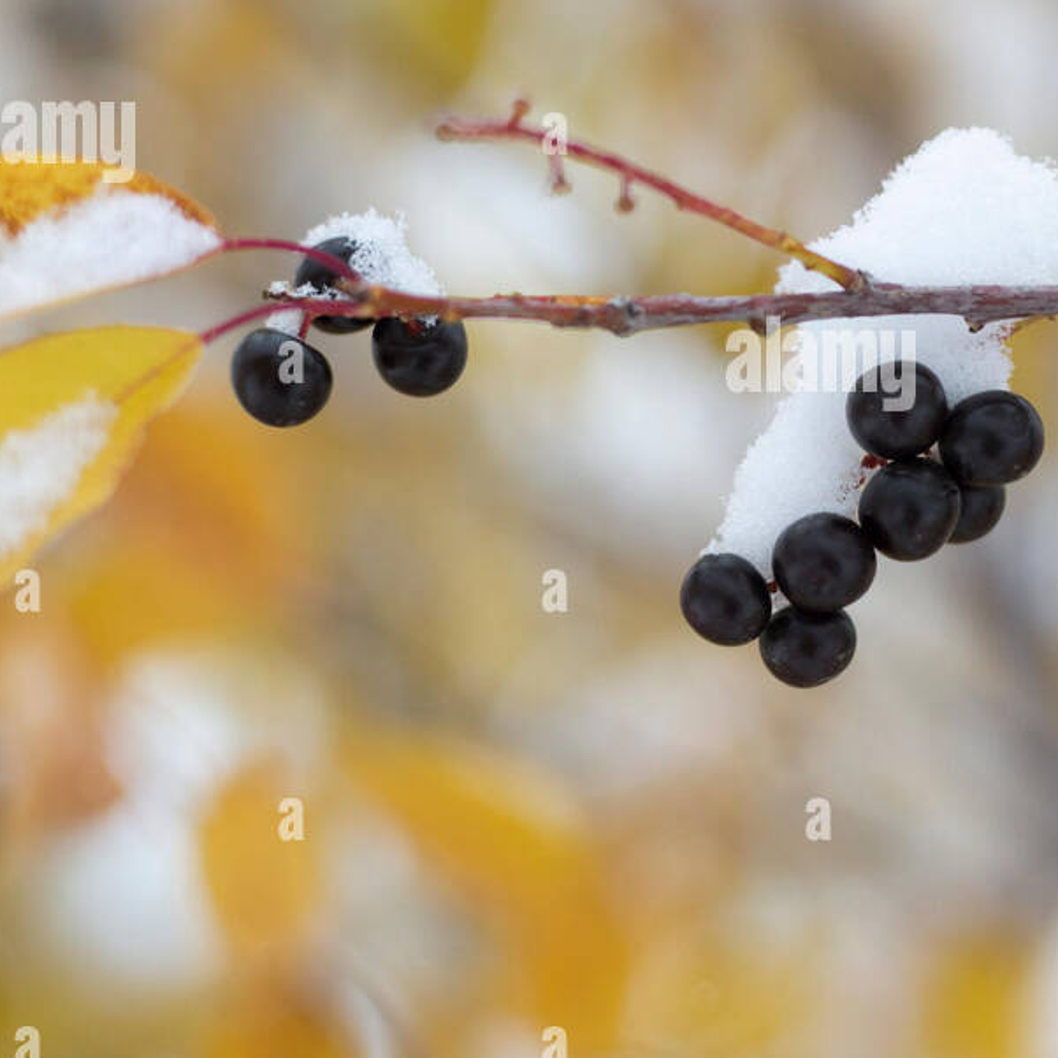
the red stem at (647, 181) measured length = 33 mm
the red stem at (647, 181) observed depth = 151 mm
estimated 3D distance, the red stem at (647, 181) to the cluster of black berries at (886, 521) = 35 mm
